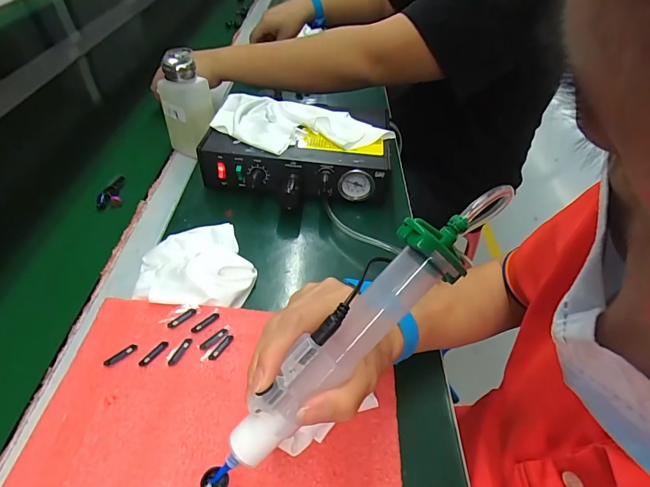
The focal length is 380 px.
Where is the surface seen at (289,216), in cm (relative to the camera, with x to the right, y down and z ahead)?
(-4.4, -3.3, 46.6)

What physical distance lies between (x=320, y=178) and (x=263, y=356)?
0.294 metres

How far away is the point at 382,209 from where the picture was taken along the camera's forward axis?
48.8cm

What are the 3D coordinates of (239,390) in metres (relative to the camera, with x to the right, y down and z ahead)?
(-0.069, 0.118, 0.307)

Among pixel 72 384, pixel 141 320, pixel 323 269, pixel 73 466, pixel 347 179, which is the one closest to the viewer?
pixel 73 466

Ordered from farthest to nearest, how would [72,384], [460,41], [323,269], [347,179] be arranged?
[460,41]
[347,179]
[323,269]
[72,384]

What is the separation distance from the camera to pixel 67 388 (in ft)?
0.982

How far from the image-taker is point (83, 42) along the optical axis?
49.41 inches

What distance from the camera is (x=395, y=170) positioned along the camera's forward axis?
1.573 feet

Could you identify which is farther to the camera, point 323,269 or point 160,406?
point 323,269

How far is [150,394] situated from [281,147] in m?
0.301

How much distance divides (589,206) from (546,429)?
160 mm

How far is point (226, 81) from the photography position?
600 mm

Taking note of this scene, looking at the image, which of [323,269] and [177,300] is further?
[323,269]

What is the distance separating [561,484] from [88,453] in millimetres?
313

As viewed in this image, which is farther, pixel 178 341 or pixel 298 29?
pixel 298 29

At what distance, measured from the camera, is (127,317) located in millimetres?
345

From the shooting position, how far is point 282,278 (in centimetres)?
40.5

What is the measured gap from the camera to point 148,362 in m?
0.318

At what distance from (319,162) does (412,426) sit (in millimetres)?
296

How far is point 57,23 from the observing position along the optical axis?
1272mm

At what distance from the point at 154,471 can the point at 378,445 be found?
15.9 centimetres

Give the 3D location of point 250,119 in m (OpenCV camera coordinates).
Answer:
(-0.100, -0.166, 0.513)
